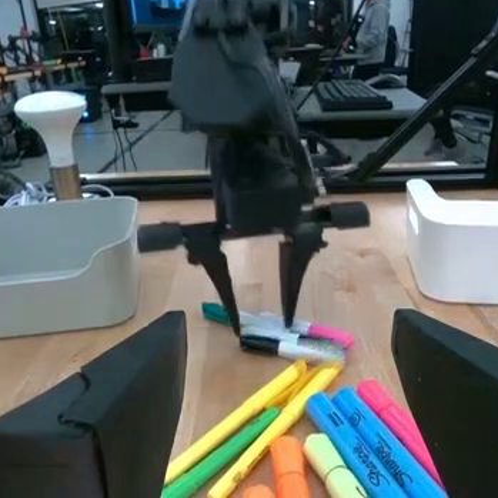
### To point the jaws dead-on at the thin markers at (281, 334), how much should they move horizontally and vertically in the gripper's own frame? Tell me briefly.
Move 2.0 cm to the right and 14.1 cm down.

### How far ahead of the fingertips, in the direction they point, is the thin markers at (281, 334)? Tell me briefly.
23.3 cm from the fingertips.

